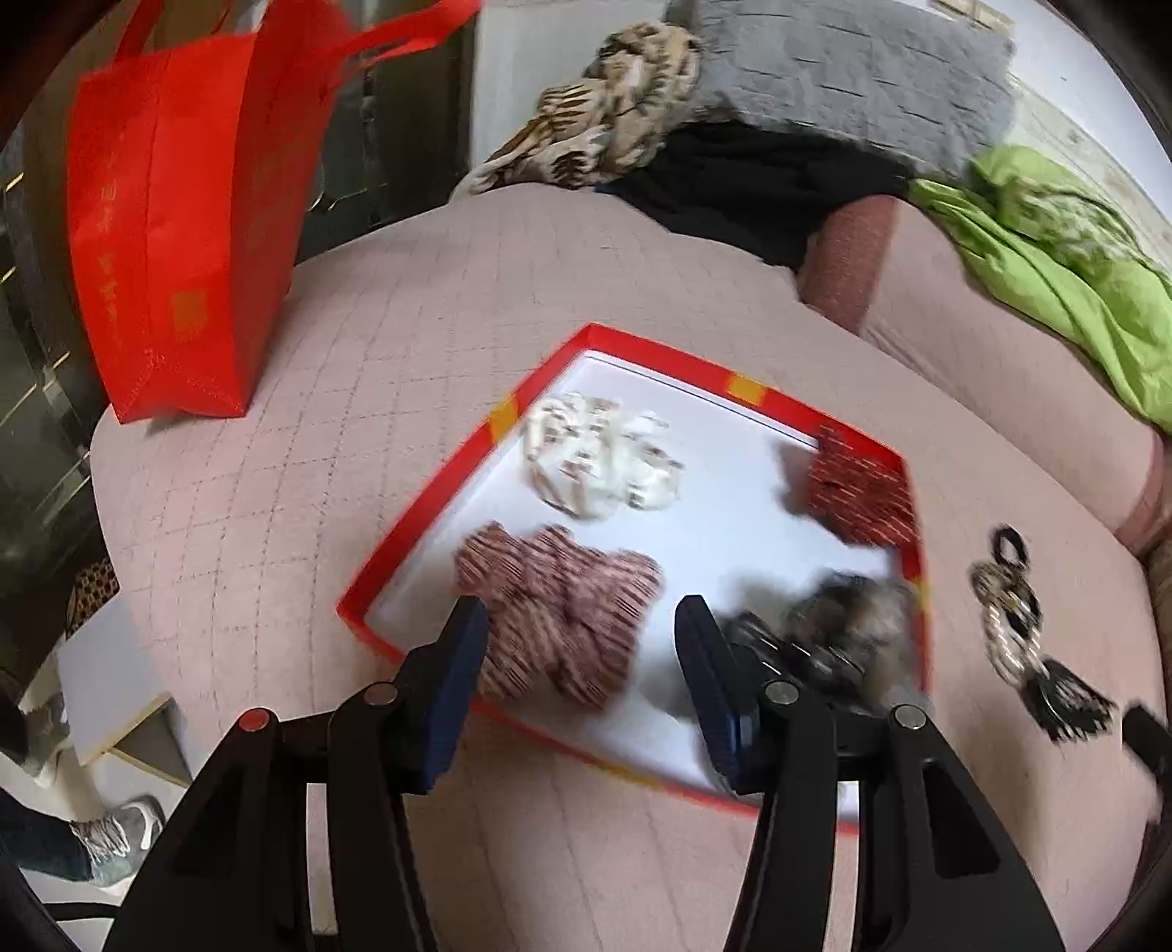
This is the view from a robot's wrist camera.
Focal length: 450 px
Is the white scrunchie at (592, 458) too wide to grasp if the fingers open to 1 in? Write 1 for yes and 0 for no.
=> 1
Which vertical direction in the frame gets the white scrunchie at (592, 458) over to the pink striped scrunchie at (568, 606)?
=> down
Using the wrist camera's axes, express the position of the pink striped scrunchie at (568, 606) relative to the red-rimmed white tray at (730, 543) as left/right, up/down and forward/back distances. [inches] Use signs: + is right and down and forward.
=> [-3.4, +0.6, -2.7]
